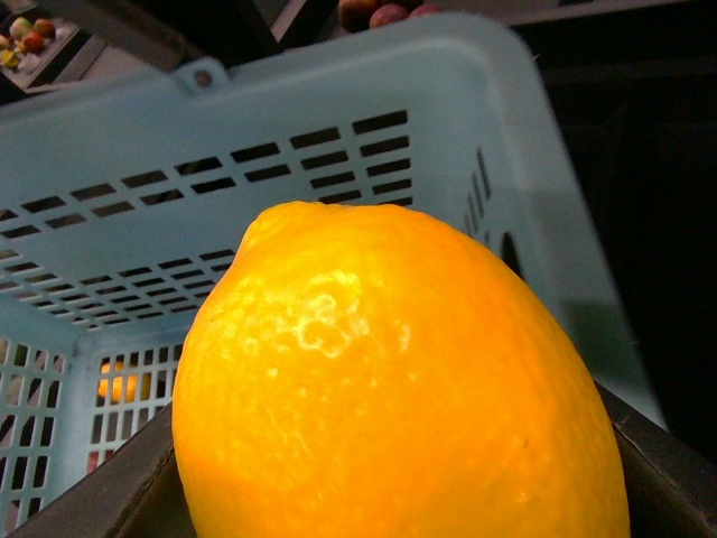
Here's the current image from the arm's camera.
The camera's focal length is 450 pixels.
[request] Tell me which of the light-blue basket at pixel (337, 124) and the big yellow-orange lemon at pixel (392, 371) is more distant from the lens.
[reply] light-blue basket
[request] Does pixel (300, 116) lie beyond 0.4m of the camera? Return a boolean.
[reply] False
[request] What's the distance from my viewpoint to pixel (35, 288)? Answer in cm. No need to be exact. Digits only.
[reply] 29
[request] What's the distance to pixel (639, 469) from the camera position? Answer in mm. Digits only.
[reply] 70
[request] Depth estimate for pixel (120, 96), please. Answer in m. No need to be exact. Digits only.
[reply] 0.18
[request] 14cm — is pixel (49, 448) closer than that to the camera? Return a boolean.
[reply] False
